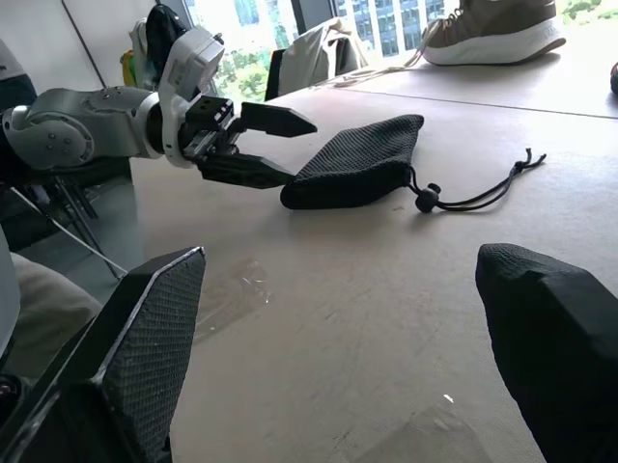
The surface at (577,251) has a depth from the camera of 19 cm.
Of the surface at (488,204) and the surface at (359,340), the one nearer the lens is the surface at (359,340).
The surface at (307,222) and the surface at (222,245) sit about 7 cm from each other.
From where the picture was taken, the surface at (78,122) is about 32 cm away.
